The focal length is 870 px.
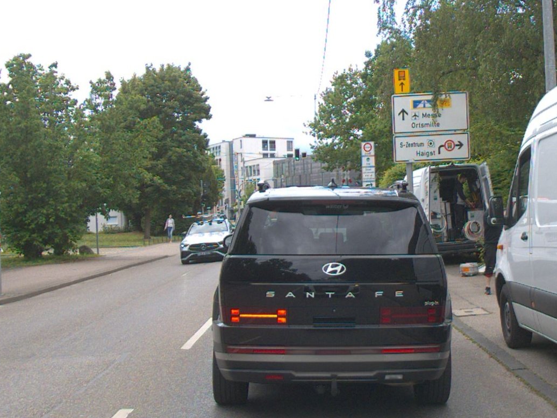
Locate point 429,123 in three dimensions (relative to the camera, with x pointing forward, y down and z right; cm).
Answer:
(2271, -215, 400)

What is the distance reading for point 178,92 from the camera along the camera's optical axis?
59.4m

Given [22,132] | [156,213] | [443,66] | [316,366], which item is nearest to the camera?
[316,366]

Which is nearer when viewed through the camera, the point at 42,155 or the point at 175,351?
the point at 175,351

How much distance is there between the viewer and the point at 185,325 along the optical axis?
39.4ft

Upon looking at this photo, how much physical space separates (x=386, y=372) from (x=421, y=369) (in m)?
0.29

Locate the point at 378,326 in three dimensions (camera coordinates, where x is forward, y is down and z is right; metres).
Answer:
(6.10, 0.79, 0.71)

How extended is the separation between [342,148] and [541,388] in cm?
6016

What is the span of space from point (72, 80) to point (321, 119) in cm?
3108

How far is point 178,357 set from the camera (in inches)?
367

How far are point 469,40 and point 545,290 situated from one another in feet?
44.3

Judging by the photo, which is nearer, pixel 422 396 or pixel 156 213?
pixel 422 396

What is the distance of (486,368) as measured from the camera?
8.42 metres

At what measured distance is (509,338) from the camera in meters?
10.0

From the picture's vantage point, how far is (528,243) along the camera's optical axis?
8507 mm

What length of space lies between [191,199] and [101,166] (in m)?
35.6

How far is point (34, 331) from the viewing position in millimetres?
12597

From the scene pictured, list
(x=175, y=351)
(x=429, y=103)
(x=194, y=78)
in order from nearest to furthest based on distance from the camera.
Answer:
(x=175, y=351), (x=429, y=103), (x=194, y=78)

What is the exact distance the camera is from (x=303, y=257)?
6.06 meters

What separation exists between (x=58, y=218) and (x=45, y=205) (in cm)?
67

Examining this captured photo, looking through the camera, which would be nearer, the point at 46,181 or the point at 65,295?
the point at 65,295

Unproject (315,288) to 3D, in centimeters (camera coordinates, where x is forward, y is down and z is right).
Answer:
(609, 53, 26)

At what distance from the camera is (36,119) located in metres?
32.7
